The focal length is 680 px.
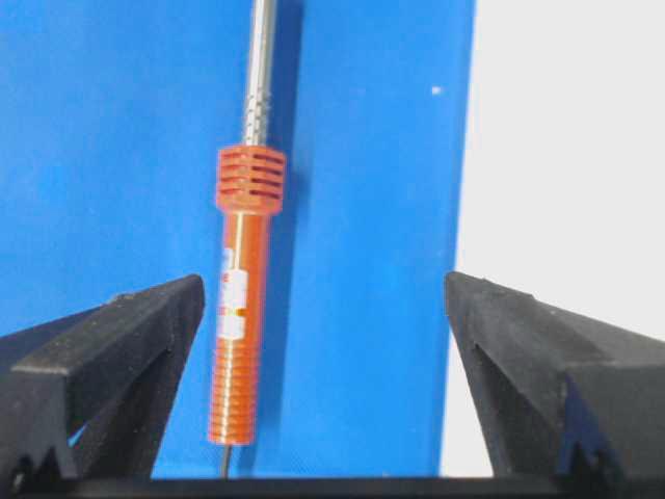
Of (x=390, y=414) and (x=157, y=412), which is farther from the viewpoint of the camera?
(x=390, y=414)

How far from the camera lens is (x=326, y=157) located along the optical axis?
26.9cm

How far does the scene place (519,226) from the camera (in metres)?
0.27

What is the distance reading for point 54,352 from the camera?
9.4 cm

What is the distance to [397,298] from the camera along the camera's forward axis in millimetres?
266

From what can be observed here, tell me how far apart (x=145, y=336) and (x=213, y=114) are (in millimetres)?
168

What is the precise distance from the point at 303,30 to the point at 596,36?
0.12 meters

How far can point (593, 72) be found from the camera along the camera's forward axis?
0.28 m

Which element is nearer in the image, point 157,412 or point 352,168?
point 157,412

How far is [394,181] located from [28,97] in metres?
0.15

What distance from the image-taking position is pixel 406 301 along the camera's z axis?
10.48 inches

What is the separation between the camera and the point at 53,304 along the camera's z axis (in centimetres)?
26.0

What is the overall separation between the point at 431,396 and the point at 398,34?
0.478ft

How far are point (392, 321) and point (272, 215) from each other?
0.06 m

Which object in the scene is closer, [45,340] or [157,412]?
[45,340]

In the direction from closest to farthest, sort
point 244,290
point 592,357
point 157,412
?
point 592,357
point 157,412
point 244,290

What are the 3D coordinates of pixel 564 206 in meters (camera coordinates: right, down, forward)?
(0.095, -0.021, 0.271)

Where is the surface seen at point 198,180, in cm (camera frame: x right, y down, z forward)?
(-5.1, -3.1, 26.5)

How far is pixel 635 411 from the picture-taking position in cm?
8.0

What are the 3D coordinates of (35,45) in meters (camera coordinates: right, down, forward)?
(-0.117, -0.086, 0.270)

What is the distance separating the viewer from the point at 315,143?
0.27 meters

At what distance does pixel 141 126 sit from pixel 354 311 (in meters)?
0.11

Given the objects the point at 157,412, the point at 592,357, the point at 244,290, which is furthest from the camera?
the point at 244,290
